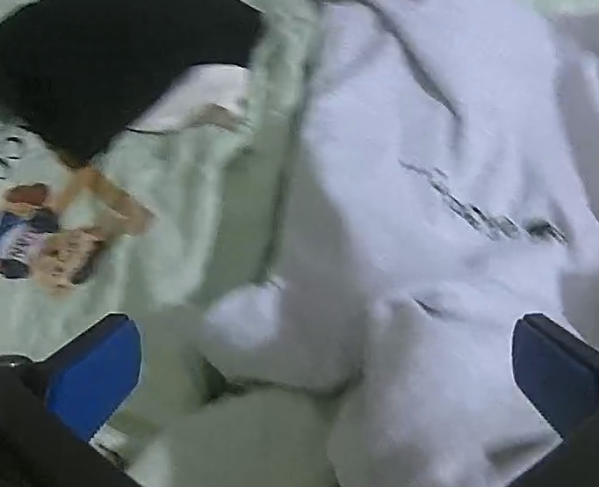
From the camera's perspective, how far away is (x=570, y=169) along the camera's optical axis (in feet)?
1.651

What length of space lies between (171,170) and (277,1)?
0.214 meters

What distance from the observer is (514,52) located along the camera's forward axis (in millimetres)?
560

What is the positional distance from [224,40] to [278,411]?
31.7 cm

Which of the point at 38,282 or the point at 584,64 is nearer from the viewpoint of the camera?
the point at 38,282

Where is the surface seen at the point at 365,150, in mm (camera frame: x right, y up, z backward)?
(48, 67, -469)

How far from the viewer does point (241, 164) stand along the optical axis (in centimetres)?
45.0

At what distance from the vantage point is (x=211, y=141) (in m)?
0.456

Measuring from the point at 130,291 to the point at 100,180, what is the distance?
106 mm

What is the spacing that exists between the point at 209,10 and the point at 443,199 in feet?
0.810

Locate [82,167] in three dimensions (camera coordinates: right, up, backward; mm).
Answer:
(-157, 53, -454)

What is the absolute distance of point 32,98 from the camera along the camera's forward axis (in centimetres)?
46.0

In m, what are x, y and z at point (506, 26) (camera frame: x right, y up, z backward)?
(0.191, 0.197, -0.559)

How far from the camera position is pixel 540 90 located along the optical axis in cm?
56.0

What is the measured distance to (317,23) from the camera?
1.672 feet

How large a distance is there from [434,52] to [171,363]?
32.8 cm

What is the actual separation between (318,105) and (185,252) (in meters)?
0.163

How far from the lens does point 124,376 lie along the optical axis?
0.130 m

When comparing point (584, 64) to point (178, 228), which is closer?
point (178, 228)

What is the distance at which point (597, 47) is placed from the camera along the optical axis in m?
0.607
